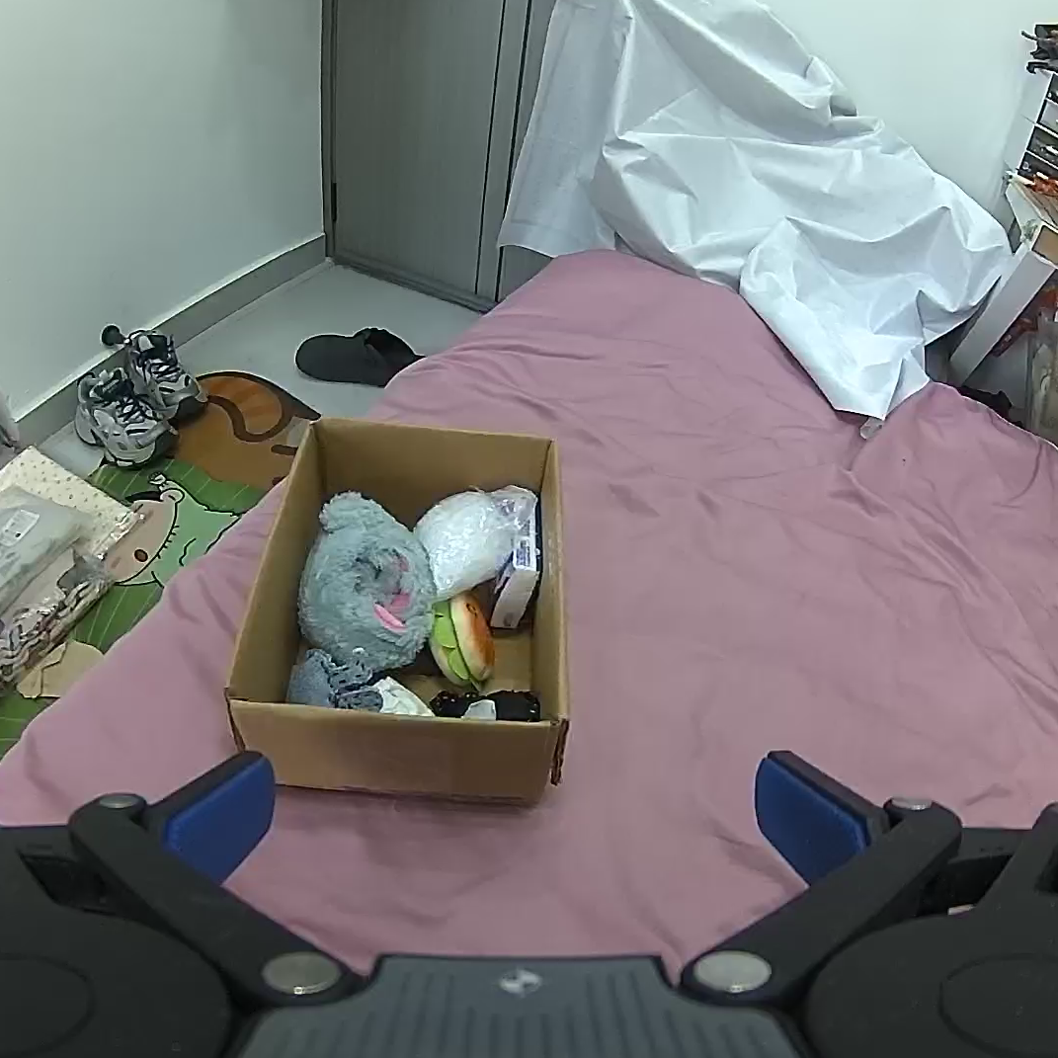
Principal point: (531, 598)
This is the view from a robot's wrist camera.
Give the burger-shaped plush's coordinates in the camera frame, in centimetres, with axes x right, y up, z backward. (-2.9, -3.3, -40.8)
Tell me the coordinates of the grey plush toy in the camera's frame of reference, where the axes are x right, y up, z backward, in centimetres. (-8.6, 0.0, -40.8)
